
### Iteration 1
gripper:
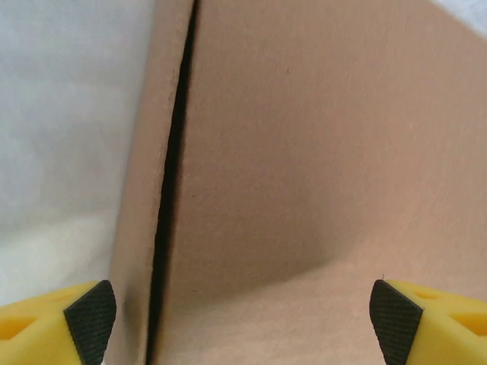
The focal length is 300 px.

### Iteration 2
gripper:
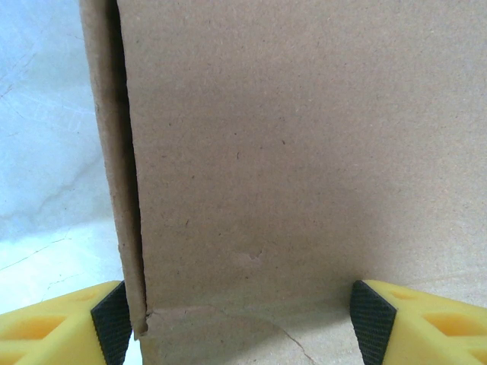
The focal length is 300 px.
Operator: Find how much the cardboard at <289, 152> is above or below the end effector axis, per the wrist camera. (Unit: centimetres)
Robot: 4.4 up
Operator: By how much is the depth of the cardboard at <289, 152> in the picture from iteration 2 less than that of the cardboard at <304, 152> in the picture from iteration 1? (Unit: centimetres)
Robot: 4.8
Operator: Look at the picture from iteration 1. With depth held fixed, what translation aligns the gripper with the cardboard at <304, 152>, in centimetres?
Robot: 2.8 right; 2.7 up
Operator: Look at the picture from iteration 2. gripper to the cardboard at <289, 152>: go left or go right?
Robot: right
